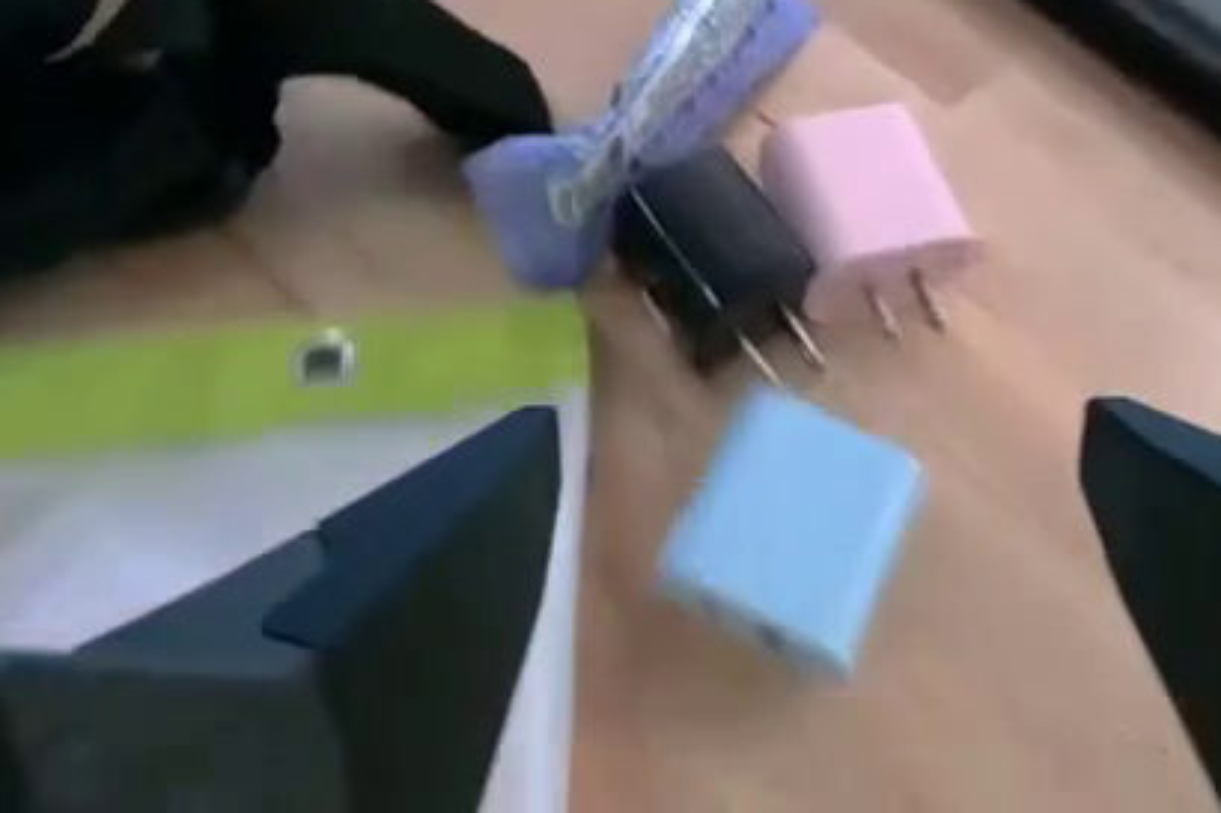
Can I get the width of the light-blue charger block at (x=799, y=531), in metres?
0.041 metres or so.
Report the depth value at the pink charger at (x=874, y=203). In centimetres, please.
Somewhere near 22.5 centimetres.
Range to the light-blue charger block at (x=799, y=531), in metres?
Estimated at 0.187 metres.
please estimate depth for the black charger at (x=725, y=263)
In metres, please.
Depth: 0.212 metres.
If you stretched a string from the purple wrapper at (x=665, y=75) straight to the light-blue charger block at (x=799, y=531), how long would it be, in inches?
That's roughly 4.6 inches.
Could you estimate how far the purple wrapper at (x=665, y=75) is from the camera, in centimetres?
About 24.0 centimetres from the camera.
